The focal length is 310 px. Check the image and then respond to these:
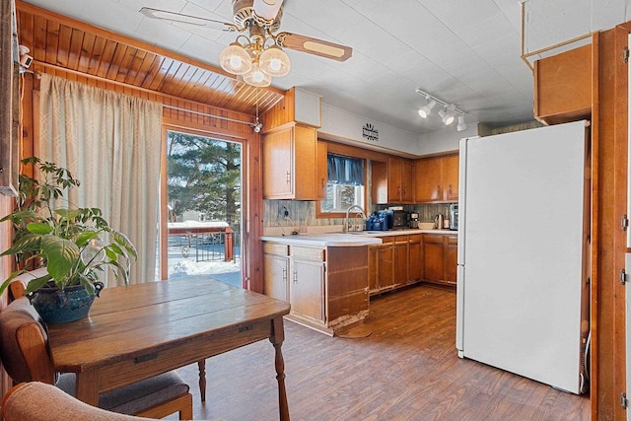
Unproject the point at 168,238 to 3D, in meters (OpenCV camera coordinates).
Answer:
(-1.49, 0.28, 3.18)

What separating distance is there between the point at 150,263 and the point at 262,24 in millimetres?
2257

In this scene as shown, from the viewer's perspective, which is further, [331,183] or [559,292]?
[331,183]

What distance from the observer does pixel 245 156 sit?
3.79 metres

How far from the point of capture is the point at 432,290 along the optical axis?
4797 millimetres

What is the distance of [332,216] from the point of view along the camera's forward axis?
15.4 feet

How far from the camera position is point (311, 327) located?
10.6 feet

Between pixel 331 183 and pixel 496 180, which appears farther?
pixel 331 183

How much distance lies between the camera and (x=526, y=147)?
2191 millimetres

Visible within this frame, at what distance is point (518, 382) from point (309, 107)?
10.3 ft

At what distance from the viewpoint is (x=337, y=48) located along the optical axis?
1.86 m

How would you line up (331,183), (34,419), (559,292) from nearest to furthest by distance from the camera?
(34,419) < (559,292) < (331,183)

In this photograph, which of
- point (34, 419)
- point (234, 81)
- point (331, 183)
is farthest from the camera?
point (331, 183)

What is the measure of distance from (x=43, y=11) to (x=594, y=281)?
12.5ft

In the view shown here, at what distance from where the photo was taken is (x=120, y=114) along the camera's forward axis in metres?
2.74

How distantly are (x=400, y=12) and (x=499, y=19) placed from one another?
0.72 meters

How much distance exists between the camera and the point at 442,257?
15.9 feet

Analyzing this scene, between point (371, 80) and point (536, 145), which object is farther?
point (371, 80)

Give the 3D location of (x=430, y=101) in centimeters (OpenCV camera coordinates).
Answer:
(138, -131, 377)

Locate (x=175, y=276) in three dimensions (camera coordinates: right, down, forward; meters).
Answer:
(-1.44, 0.68, 3.25)

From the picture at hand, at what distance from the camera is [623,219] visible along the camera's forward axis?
5.40ft

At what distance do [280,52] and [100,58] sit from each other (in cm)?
178

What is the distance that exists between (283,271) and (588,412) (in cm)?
264
